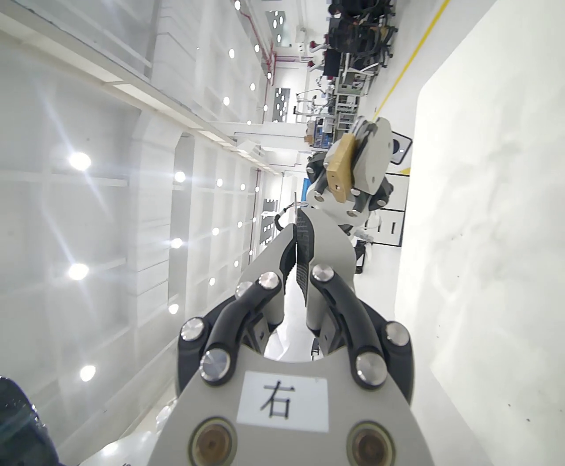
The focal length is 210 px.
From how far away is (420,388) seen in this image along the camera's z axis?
57.36 inches

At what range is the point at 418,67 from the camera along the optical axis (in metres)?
2.25

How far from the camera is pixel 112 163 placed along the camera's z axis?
311.1cm

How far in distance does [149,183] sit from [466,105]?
166.93 inches

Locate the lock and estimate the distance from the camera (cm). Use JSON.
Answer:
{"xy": [341, 170], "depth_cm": 15.0}

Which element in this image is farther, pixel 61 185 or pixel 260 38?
pixel 260 38

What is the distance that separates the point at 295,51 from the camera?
20.728ft

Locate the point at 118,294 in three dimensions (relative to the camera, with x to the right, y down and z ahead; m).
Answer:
(-2.689, 1.182, 3.208)

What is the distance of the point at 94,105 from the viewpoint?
2778mm

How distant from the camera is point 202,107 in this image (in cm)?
452.7

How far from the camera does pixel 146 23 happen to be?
3349 millimetres

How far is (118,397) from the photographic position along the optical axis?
9.972 feet

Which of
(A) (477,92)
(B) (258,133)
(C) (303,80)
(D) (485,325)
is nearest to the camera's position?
(D) (485,325)

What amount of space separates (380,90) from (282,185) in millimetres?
3652

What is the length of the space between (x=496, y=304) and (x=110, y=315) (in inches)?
171.47

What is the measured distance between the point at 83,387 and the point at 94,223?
2.38m

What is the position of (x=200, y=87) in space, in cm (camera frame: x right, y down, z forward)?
(-184.3, -285.1, 440.7)
